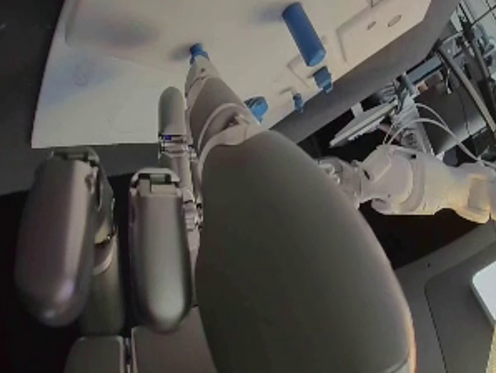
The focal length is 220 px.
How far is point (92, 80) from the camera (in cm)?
13.3
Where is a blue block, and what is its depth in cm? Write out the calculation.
Location: (302, 30)
Endpoints: (289, 5), (318, 61)
Size in the image = √((318 − 289)² + (61 − 5)²) = 63 px
Actual size ≈ 4.0 cm
Distance = focal length × actual size / size in the image = 220 × 4.0 / 63 = 14.0 cm
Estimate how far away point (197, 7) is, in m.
0.12
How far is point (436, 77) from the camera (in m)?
1.14
